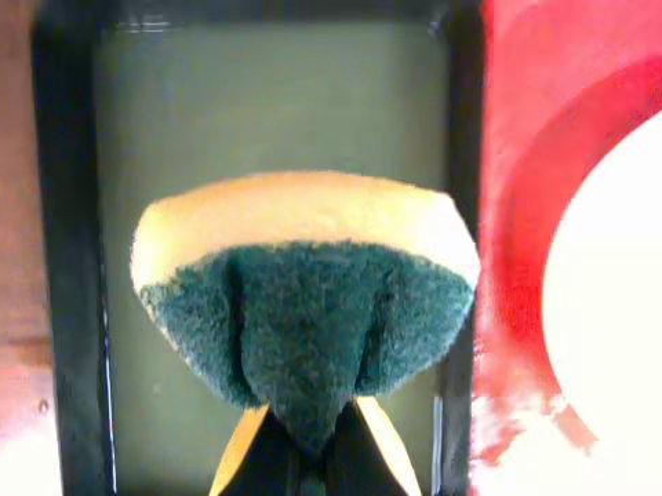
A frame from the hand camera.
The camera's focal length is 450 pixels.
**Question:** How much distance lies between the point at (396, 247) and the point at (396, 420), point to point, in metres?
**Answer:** 0.189 metres

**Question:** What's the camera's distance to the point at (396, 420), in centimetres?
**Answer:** 22.9 centimetres

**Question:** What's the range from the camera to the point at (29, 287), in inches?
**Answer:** 9.2 inches

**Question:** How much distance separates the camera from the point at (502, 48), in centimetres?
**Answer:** 21.0 centimetres

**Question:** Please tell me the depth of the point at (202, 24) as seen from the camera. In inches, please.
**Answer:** 8.3 inches

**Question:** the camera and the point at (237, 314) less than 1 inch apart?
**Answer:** no

